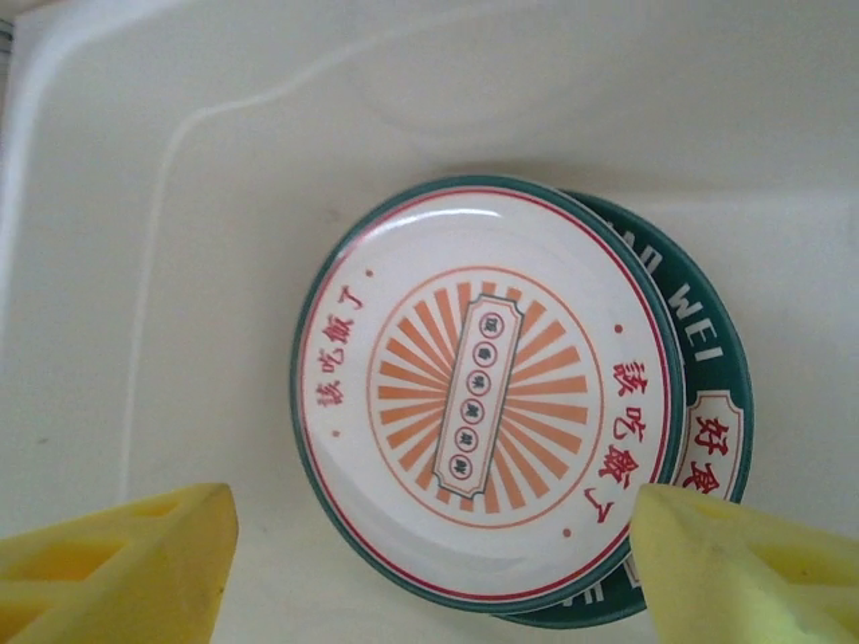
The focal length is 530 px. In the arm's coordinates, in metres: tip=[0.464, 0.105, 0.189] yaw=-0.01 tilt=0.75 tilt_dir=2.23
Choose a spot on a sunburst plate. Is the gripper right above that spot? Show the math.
Sunburst plate: pixel (482, 389)
Where the gripper would land: (594, 438)
Gap right in the image ≈ -0.046 m
Gap up in the image ≈ 0.018 m
Image right, in the arm's axes = (cos(yaw), sin(yaw)) = (cos(-0.01), sin(-0.01)) = (1.000, -0.010)
Image up, in the arm's axes = (-sin(yaw), cos(yaw)) = (0.010, 1.000)
Move = gap right × image right + gap up × image up = -0.046 × (1.000, -0.010) + 0.018 × (0.010, 1.000) = (-0.046, 0.018) m
New position = tip + move = (0.464, 0.105) + (-0.046, 0.018) = (0.418, 0.123) m
Distance to move = √((-0.046)² + 0.018²) = 0.049 m
Lined up (within 0.02 m)? 0.049 ≥ 0.02, so no
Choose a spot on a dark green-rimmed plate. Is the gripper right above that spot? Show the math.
Dark green-rimmed plate: pixel (712, 428)
Where the gripper would land: (594, 438)
Gap right in the image ≈ 0.039 m
Gap up in the image ≈ 0.005 m
Image right, in the arm's axes = (cos(yaw), sin(yaw)) = (cos(-0.01), sin(-0.01)) = (1.000, -0.010)
Image up, in the arm's axes = (-sin(yaw), cos(yaw)) = (0.010, 1.000)
Move = gap right × image right + gap up × image up = 0.039 × (1.000, -0.010) + 0.005 × (0.010, 1.000) = (0.039, 0.005) m
New position = tip + move = (0.464, 0.105) + (0.039, 0.005) = (0.503, 0.110) m
Distance to move = √(0.039² + 0.005²) = 0.039 m
Lined up (within 0.02 m)? 0.039 ≥ 0.02, so no
